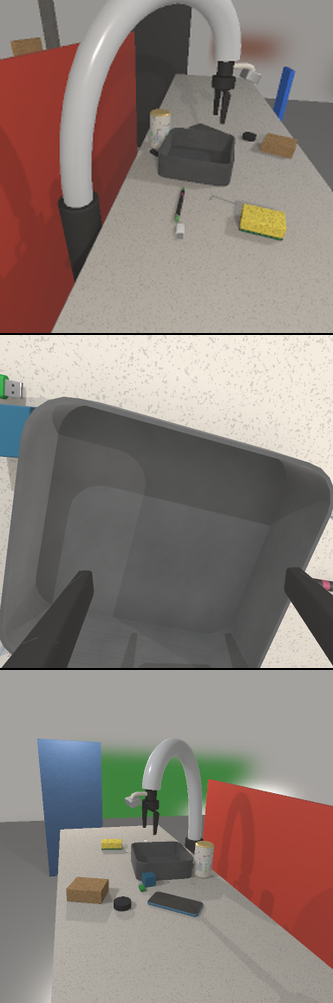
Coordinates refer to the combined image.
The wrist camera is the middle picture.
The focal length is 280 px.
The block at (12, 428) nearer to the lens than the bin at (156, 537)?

Yep.

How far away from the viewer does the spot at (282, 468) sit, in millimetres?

The depth is 254 mm.

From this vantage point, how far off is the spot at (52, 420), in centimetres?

About 21 cm.

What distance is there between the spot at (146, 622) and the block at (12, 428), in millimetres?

221 mm or so.

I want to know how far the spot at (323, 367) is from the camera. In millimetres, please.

That's 233 mm.

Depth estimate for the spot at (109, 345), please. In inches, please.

Roughly 9 in.

